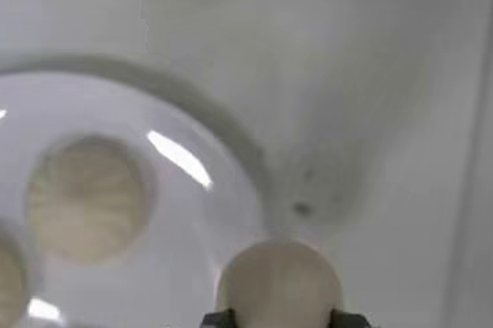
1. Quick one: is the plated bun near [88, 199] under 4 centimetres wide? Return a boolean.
false
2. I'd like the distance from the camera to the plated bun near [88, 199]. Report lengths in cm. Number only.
32.5
